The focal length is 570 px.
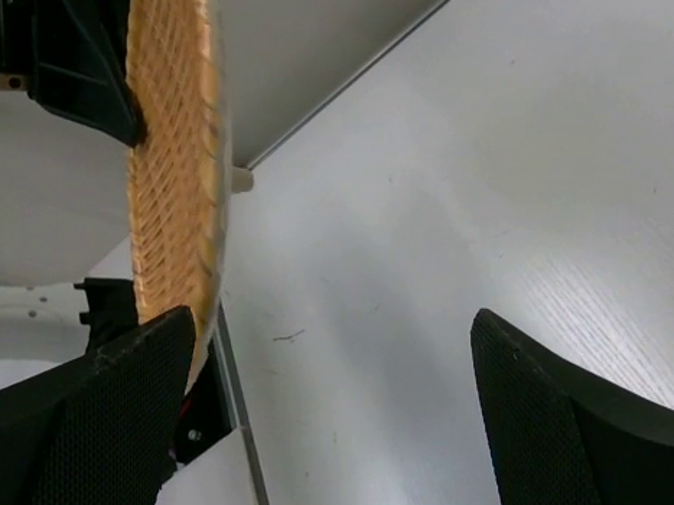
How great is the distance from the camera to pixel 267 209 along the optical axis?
692 mm

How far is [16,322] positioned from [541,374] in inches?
19.34

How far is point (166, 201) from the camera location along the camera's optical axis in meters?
0.25

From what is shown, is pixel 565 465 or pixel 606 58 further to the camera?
pixel 606 58

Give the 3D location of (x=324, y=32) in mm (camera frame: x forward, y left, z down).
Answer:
(721, 16, -282)

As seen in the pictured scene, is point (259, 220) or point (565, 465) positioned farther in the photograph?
point (259, 220)

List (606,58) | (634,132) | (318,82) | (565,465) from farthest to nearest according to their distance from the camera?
1. (318,82)
2. (606,58)
3. (634,132)
4. (565,465)

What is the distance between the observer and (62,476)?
0.278 ft

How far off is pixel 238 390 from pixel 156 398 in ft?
1.58

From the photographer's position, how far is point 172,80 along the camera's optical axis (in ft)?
0.73

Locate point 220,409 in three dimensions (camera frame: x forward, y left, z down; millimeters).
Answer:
(577, 118, 158)

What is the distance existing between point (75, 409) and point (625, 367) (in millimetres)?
379

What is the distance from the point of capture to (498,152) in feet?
1.72

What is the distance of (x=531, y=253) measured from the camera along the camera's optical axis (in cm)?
45.8

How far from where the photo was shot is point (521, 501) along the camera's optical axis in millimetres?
104

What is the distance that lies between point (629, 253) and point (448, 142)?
0.718 feet

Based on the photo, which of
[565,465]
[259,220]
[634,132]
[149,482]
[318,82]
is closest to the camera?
[565,465]

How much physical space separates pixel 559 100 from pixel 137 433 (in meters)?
0.50

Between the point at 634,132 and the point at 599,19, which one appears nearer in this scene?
the point at 634,132

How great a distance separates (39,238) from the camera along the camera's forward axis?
816 mm

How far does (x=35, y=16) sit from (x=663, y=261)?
1.376 ft

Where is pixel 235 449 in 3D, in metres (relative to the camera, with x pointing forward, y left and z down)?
(0.542, 0.096, 0.187)

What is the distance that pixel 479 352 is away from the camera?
0.456ft
